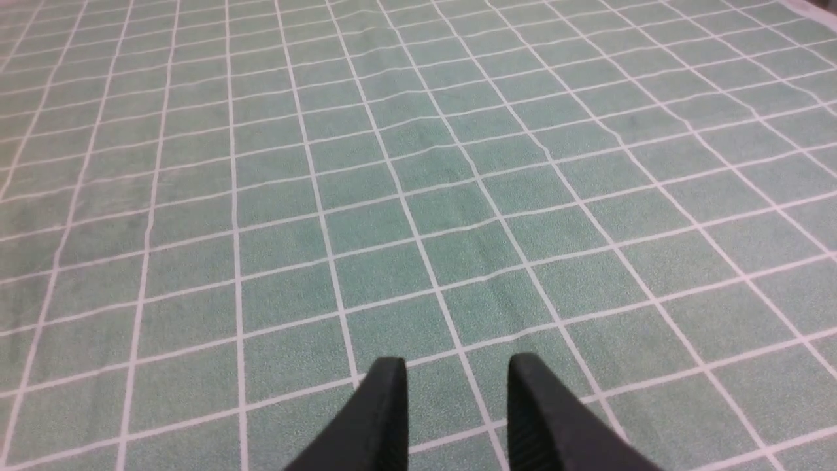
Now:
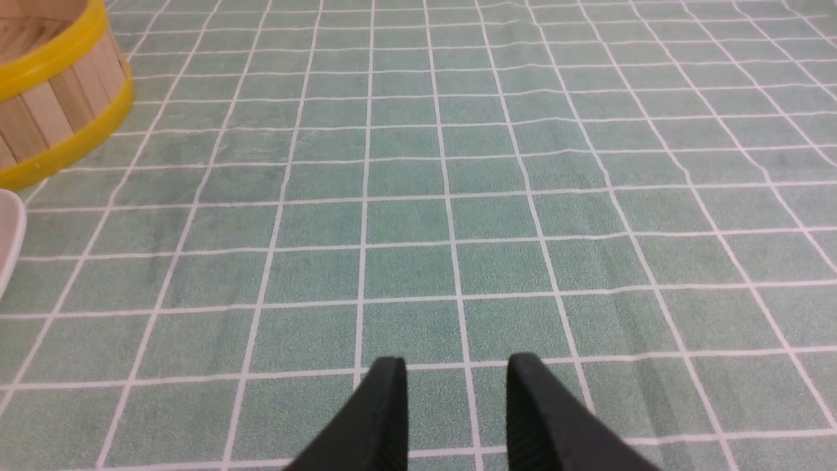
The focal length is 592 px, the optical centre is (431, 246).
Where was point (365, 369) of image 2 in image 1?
[250, 406]
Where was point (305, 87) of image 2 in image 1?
[162, 127]
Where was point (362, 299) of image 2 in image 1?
[241, 335]
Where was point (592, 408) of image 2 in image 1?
[479, 395]
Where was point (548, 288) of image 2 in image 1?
[428, 285]
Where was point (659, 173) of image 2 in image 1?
[521, 154]
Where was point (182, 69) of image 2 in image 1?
[29, 129]
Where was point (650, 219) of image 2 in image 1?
[517, 200]
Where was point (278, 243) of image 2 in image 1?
[148, 293]
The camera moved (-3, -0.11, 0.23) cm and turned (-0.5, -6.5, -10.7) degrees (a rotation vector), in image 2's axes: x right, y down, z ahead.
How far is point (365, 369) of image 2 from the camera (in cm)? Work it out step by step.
Same point in image 1: (250, 406)
Lens distortion: small
Corrected for the turn = (250, 406) rotated by (0.5, 6.5, 10.7) degrees = (296, 367)
Disparity in x = 296 - 365 = -69 px
Pixels from centre = 296 - 431 = -135 px
Depth = (focal length * move right - pixels from centre * move ahead) / disparity = (592 * (-3) - (-135) * 0.23) / (-69) = (-1776 - (-31.05)) / (-69) = -1744.95 / (-69) = 25.3 cm
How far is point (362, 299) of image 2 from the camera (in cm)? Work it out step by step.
Same point in image 1: (241, 335)
Lens distortion: small
Corrected for the turn = (241, 335) rotated by (0.5, 6.5, 10.7) degrees = (300, 298)
Disparity in x = 300 - 362 = -62 px
Pixels from centre = 300 - 431 = -131 px
Depth = (focal length * move right - pixels from centre * move ahead) / disparity = (592 * (-3) - (-131) * 0.23) / (-62) = (-1776 - (-30.13)) / (-62) = -1745.87 / (-62) = 28.2 cm
